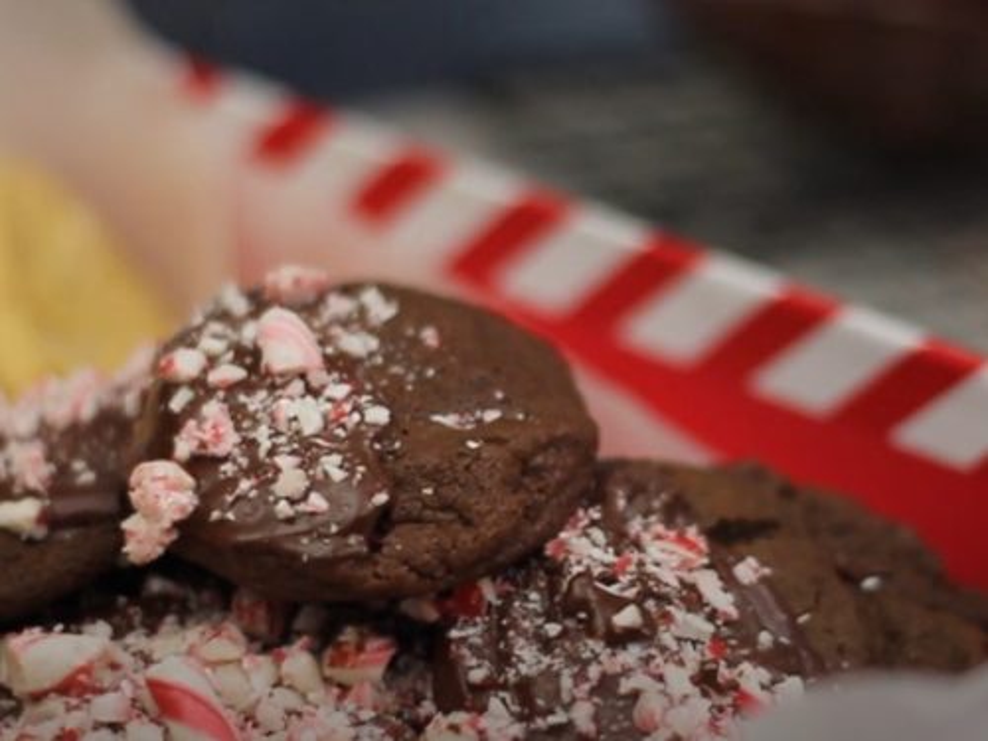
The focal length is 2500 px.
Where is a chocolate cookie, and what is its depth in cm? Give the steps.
Pixel: (354, 443)
Opposite edges: (137, 447), (595, 439)
Size in pixels = √((595 − 137)² + (447 − 439)²) = 458 px
Real size ≈ 5.8 cm
Depth = focal length × real size / size in pixels = 2500 × 5.8 / 458 = 31.7 cm
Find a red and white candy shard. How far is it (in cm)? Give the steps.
Pixel: (157, 508)
Opposite edges: (137, 562), (172, 461)
Size in pixels = √((172 − 137)² + (562 − 461)²) = 107 px
Real size ≈ 1.3 cm
Depth = focal length × real size / size in pixels = 2500 × 1.3 / 107 = 30.4 cm
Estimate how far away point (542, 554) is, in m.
0.317
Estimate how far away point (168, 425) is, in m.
0.316
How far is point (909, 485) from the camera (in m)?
0.380
